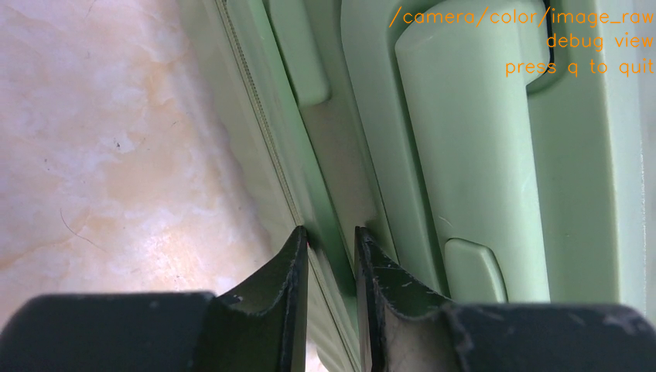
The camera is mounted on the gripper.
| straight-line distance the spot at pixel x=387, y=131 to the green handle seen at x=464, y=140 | 2.3 centimeters |
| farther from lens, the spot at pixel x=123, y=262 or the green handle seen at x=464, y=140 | the spot at pixel x=123, y=262 |
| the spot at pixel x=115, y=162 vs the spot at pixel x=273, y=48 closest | the spot at pixel x=273, y=48 |
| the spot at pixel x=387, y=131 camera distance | 10.1 centimeters |
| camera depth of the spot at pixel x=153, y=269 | 25.9 centimeters |
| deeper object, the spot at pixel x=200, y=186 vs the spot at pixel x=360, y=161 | the spot at pixel x=200, y=186 |
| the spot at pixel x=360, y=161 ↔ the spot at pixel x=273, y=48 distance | 5.0 centimeters |
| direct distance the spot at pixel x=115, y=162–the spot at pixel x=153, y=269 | 8.6 centimeters |
